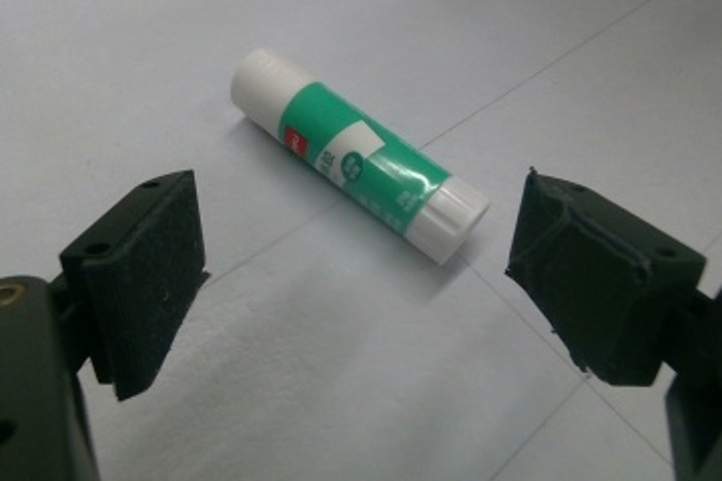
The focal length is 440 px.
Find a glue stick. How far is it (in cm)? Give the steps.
Location: (402, 185)
Endpoints: (332, 182), (374, 121)
Apparent span = √((374 − 332)² + (182 − 121)²) = 74 px
True span ≈ 2.4 cm
Depth = focal length × true span ÷ apparent span = 440 × 2.4 ÷ 74 = 14.3 cm
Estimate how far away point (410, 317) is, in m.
0.135
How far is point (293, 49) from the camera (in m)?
0.189
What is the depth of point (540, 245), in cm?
9.0
